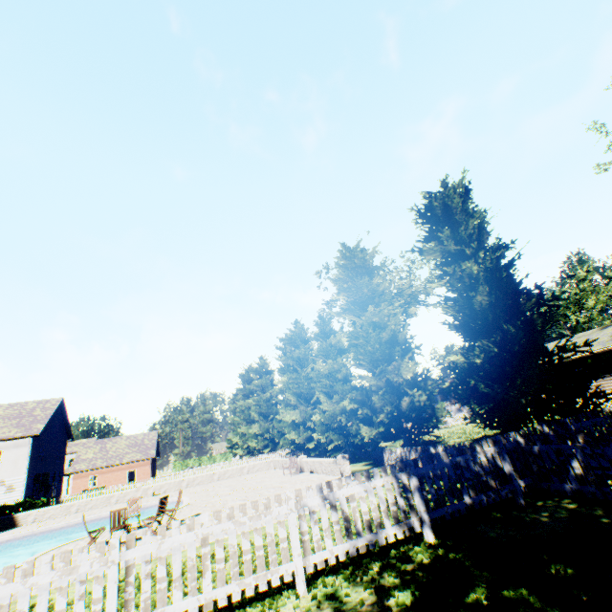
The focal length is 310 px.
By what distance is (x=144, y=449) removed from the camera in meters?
49.9

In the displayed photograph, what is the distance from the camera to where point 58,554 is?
10703 mm

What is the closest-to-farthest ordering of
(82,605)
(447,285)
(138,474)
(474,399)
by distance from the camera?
(82,605) < (474,399) < (447,285) < (138,474)

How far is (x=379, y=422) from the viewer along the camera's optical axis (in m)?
16.0

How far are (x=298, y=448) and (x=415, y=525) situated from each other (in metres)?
21.2

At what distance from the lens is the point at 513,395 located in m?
10.3

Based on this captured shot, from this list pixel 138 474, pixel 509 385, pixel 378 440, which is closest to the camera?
pixel 509 385

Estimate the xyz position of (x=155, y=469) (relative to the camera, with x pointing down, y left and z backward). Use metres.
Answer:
(29.15, 26.93, -54.72)

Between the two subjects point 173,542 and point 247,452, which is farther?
point 247,452

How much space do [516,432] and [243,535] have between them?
6.96 m

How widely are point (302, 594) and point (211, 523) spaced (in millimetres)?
7444

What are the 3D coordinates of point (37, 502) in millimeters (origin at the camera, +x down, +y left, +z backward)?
(15673, 21394, -24406)

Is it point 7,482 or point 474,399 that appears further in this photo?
point 7,482

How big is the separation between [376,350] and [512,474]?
1033cm

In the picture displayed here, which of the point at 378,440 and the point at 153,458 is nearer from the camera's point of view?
the point at 378,440

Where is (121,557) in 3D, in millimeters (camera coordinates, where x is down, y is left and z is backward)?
(3628, 2651, -4406)

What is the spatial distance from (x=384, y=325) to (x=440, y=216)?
6809 millimetres

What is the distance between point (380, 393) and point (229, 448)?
4777 centimetres

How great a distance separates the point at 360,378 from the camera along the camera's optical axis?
1711 cm

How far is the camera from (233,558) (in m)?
4.85

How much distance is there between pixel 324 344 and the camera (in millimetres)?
23234

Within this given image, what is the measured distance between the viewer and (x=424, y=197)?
48.8 ft

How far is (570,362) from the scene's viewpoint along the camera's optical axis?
9.84 metres
